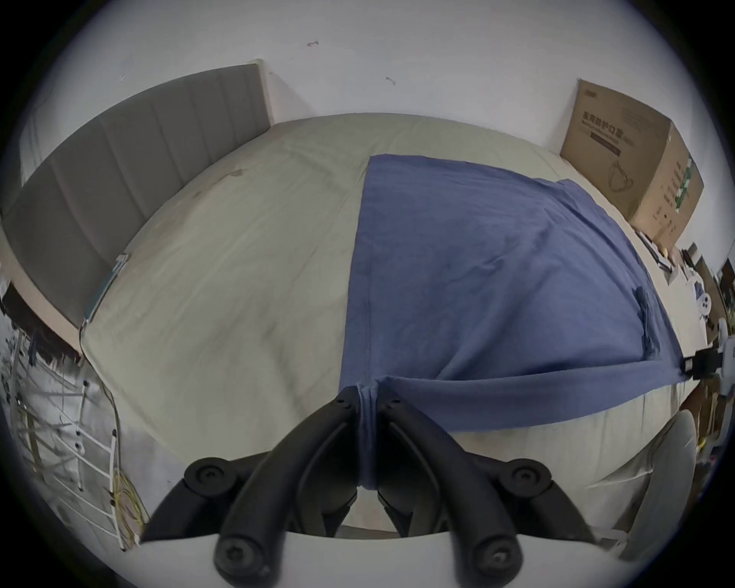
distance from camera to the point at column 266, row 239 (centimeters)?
It's about 23.7 cm away.
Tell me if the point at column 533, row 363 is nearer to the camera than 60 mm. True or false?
False.
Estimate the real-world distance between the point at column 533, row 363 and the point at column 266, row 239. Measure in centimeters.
The distance is about 30.2 cm.
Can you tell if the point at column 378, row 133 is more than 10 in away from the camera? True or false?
True.
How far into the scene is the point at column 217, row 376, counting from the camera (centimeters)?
I'd say 14.3 cm.
